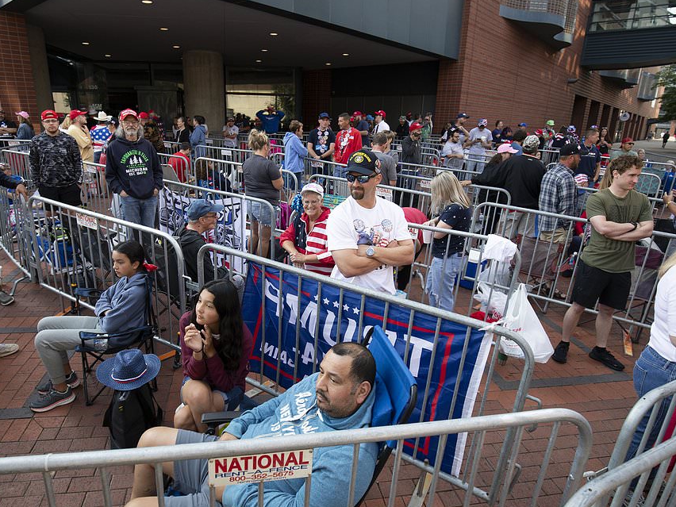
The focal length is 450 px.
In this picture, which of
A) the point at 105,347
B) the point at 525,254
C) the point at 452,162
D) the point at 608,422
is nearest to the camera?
the point at 105,347

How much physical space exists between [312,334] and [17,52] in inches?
475

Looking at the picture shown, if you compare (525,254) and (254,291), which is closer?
(254,291)

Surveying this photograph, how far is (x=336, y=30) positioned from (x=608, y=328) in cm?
1220

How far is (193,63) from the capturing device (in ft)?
59.8

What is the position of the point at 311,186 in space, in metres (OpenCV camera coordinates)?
(-0.27, -0.65, 4.39)

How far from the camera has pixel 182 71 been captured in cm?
2303

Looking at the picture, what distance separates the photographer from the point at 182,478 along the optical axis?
2.36 metres

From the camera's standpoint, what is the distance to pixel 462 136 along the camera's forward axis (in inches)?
570

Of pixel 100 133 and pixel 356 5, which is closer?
pixel 100 133

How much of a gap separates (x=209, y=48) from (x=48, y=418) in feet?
56.7

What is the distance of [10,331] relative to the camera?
461 cm

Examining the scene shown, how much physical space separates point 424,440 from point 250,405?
1.20 metres

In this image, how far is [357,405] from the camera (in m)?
2.23

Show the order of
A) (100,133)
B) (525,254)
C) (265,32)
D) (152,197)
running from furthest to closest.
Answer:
(265,32)
(100,133)
(525,254)
(152,197)

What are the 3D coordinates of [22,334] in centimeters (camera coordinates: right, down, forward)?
(-336, 86, 457)

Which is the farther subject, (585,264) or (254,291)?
(585,264)

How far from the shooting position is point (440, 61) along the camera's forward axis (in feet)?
65.8

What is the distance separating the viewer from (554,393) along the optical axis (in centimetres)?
436

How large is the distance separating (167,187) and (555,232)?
18.6ft

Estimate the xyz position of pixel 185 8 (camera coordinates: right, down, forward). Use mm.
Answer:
(-3858, -6155, 11184)

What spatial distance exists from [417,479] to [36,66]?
14.4m

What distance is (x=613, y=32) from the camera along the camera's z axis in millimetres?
28421
